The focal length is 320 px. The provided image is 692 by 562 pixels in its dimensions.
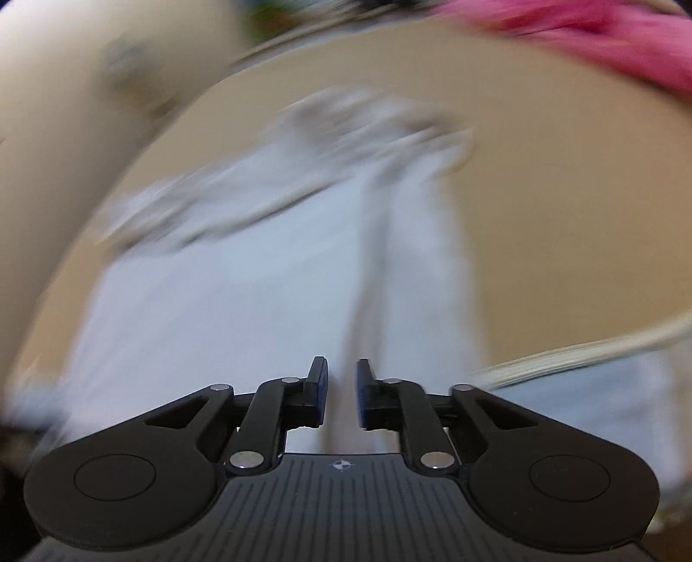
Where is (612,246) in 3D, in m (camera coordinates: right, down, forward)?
(0.246, -0.043, 0.225)

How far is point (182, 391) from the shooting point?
0.229 meters

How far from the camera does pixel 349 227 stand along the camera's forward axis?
0.314m

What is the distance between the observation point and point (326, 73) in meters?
0.749

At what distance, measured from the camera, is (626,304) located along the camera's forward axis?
0.630 ft

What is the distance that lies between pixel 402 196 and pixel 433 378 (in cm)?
20.5

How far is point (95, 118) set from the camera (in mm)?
1381

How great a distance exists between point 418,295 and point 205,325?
202mm

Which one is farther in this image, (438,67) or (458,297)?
(438,67)

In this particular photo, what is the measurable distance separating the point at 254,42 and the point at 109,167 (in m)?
1.335

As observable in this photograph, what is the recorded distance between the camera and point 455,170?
33.9cm

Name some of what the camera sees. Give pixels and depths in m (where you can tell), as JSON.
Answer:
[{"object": "shirt", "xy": [259, 302], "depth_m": 0.291}, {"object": "pink quilt", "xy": [583, 34]}]

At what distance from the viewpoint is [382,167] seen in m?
0.357

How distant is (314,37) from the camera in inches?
61.75

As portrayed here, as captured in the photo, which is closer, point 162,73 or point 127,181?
point 127,181

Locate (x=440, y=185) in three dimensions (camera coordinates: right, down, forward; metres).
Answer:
(0.100, -0.115, 0.326)

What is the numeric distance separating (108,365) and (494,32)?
120.9 cm

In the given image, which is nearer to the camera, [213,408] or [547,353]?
[213,408]
